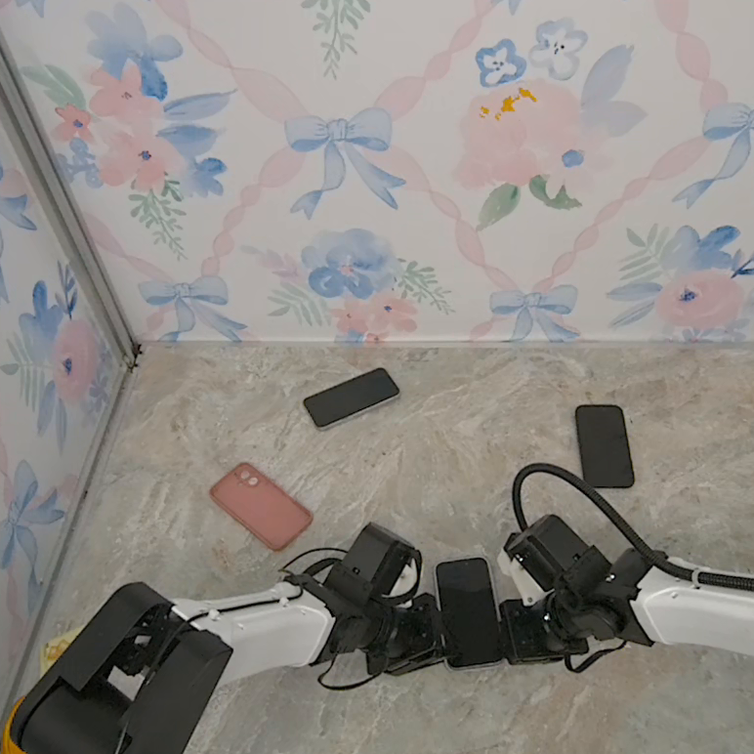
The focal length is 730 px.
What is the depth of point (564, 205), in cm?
106.6
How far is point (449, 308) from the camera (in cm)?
121.5
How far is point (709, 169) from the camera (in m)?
1.023
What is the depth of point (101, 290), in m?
1.146
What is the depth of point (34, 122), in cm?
94.3
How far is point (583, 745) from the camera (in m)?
0.840
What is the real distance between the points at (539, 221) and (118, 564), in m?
0.765
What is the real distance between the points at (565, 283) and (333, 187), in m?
0.399
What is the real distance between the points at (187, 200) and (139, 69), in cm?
19.1
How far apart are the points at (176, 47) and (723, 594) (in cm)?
86.6
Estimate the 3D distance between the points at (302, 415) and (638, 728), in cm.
64.7
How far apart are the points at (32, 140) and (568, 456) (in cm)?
84.7
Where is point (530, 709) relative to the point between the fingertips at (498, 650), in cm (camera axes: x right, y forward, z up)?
3.6, -2.3, -6.2
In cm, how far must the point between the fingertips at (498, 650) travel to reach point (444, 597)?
10.0
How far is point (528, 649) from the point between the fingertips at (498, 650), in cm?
10.6
